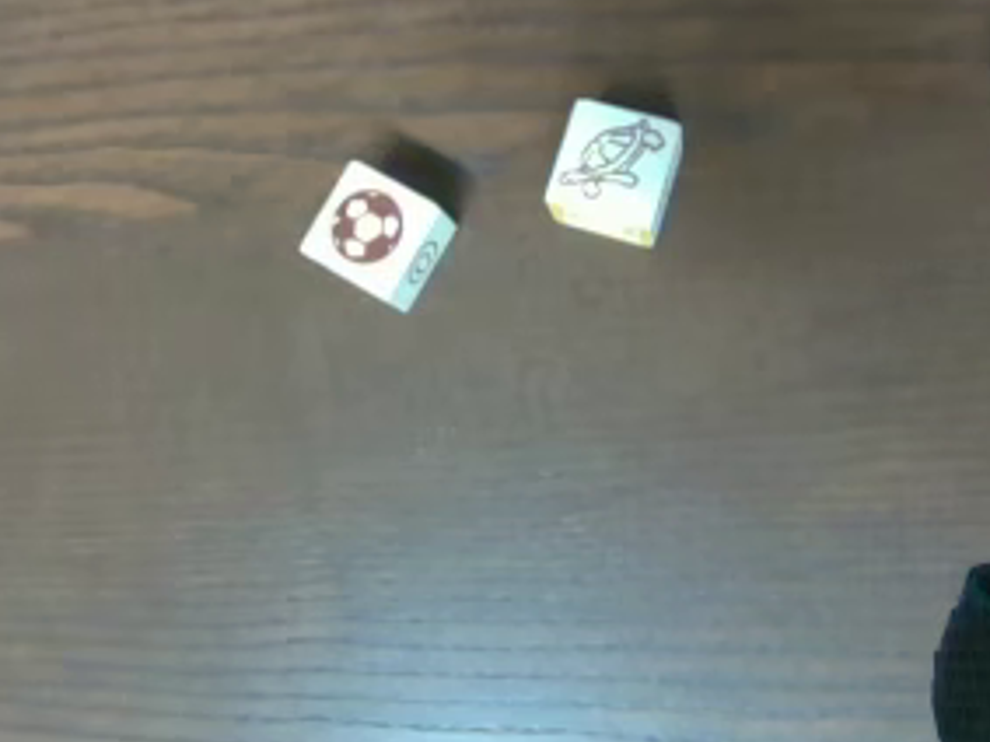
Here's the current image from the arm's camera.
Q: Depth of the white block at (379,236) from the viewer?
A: Approx. 12.4 in
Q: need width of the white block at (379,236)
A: Approx. 1.4 in
